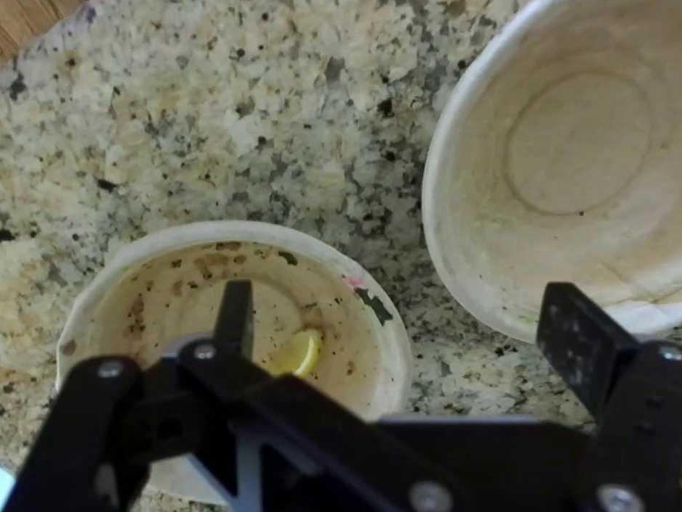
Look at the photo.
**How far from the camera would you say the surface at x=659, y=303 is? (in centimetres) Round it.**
approximately 32 cm

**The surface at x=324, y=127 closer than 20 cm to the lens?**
no

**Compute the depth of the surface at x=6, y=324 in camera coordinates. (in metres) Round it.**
approximately 0.34 m

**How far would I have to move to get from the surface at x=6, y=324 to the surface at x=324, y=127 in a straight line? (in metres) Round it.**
approximately 0.25 m

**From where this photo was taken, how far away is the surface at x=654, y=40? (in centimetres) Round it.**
approximately 29 cm

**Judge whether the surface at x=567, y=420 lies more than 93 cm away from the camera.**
no

